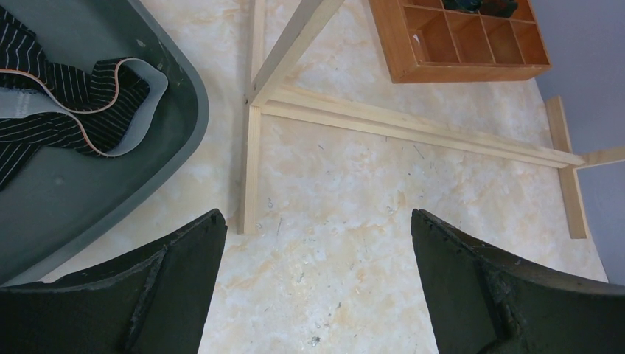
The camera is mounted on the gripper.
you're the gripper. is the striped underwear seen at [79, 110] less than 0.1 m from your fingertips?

No

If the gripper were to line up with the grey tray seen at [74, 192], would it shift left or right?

The answer is left.

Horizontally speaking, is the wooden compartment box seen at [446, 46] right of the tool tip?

Yes

